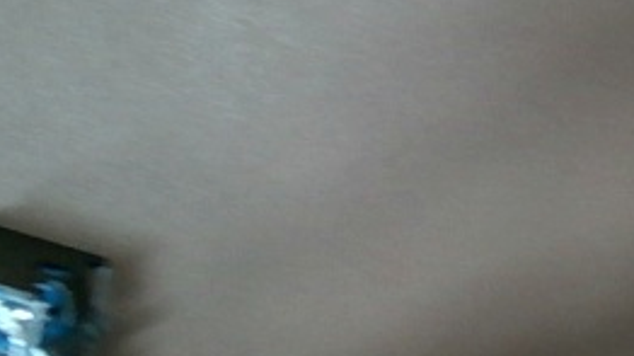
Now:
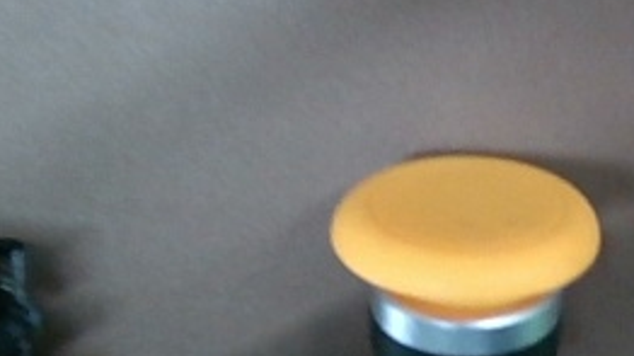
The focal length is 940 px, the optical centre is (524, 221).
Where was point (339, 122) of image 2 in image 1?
out of view
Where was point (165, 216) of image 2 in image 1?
out of view
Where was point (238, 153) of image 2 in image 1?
out of view
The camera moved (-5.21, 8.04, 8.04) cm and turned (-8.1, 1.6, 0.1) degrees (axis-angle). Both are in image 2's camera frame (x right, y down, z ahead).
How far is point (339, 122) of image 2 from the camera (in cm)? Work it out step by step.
In image 1: out of view, so can't triangulate
Depth by eye ≈ 15.5 cm
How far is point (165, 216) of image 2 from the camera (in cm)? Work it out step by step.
In image 1: out of view, so can't triangulate
Depth by eye ≈ 16.2 cm
